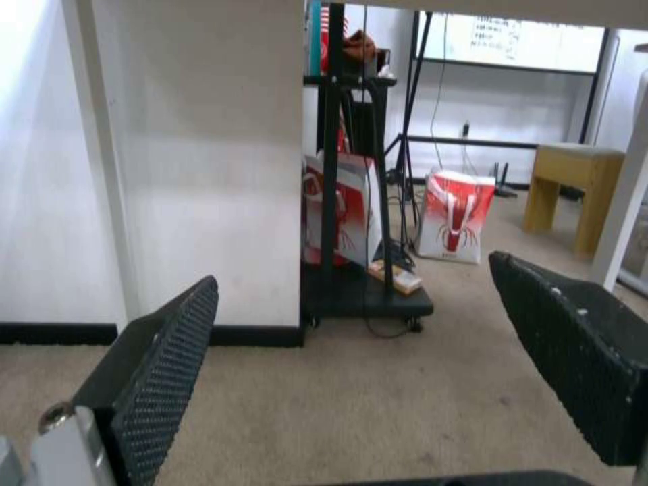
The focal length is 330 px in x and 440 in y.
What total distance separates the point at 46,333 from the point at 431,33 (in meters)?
2.558

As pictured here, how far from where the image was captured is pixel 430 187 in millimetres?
1477

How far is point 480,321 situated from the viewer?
112.2 cm

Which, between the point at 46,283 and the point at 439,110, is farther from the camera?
the point at 439,110

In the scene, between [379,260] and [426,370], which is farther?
[379,260]

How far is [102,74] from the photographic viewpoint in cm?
72.1

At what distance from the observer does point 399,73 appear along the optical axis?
2.602m

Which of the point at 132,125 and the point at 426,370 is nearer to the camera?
the point at 132,125

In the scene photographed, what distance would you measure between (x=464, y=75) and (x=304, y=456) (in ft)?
9.384

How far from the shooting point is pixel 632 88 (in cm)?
266.7

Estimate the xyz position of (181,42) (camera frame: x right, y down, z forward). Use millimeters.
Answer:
(-325, -347, 721)

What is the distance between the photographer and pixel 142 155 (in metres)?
0.778

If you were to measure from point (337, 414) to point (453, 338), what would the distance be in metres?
0.468

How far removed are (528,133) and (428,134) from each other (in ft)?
3.138

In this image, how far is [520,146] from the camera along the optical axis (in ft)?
9.201

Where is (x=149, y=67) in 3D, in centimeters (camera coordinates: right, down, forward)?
(-40.2, -30.8, 72.9)

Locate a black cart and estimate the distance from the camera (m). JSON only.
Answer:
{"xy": [351, 203], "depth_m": 1.034}

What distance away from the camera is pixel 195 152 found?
30.93 inches
